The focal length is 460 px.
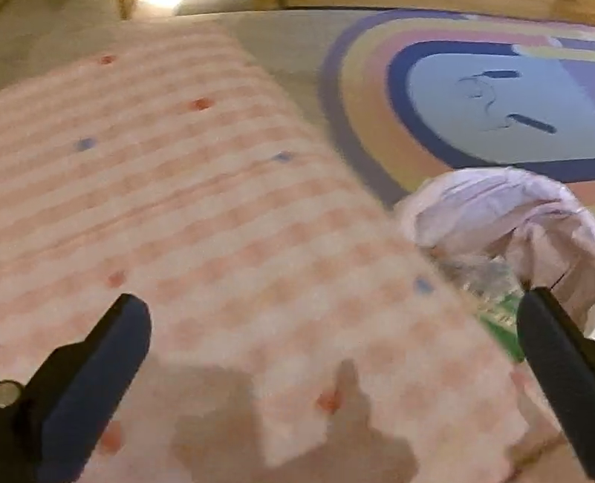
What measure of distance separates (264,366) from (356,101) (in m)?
0.868

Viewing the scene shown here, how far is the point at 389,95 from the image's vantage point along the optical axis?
101.2 cm

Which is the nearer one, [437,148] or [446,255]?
[446,255]

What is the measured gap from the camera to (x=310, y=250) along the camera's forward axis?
0.275 m

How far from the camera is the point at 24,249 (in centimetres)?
26.7

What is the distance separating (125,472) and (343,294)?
15.5 cm

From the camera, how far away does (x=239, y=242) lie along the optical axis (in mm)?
277

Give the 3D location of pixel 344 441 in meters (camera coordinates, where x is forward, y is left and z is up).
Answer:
(0.211, -0.021, -0.100)

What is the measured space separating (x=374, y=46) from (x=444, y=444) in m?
1.126

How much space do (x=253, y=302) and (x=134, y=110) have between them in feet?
0.644

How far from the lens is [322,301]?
0.839ft

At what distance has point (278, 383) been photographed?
229 millimetres

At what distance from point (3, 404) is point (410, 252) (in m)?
0.259

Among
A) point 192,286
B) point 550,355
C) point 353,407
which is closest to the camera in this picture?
point 550,355

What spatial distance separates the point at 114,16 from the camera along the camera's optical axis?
4.039 feet

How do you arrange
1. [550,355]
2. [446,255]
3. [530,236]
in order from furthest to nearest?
[446,255], [530,236], [550,355]

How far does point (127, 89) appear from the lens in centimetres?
36.0

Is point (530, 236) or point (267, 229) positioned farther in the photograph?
point (530, 236)

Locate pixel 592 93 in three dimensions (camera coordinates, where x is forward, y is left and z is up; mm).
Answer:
(1061, -843, 399)

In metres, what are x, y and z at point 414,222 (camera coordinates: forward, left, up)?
(0.474, -0.123, 0.019)

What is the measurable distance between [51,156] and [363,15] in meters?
1.164

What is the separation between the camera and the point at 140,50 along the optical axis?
0.397 meters

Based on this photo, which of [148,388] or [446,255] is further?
[446,255]
